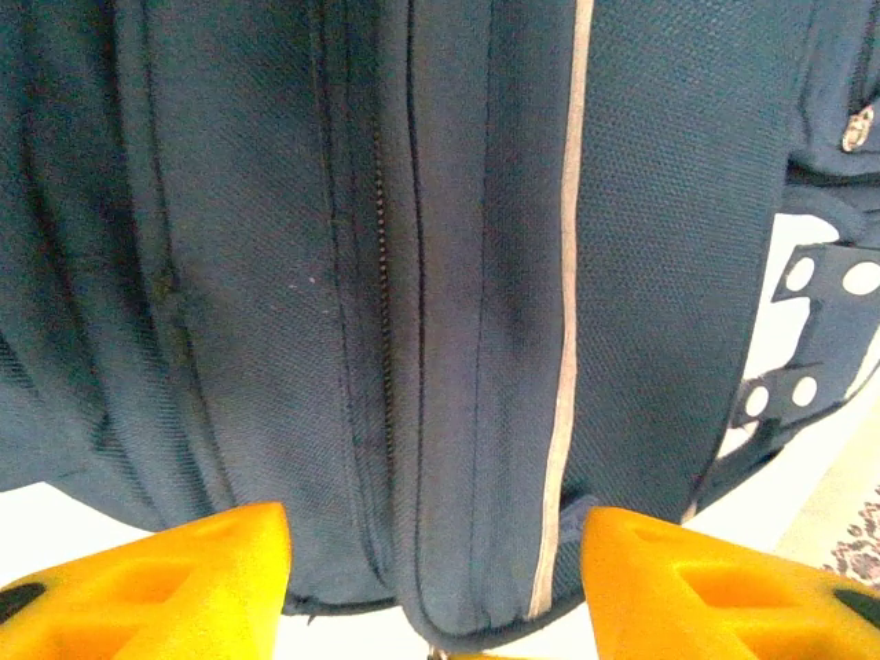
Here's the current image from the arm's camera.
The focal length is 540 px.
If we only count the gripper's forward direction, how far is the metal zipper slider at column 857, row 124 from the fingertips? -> 0.149 m
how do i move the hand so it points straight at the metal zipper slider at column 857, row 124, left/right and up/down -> right 0.159 m; up 0.055 m
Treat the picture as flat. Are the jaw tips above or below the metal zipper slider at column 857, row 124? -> below
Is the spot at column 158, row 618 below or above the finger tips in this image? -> below
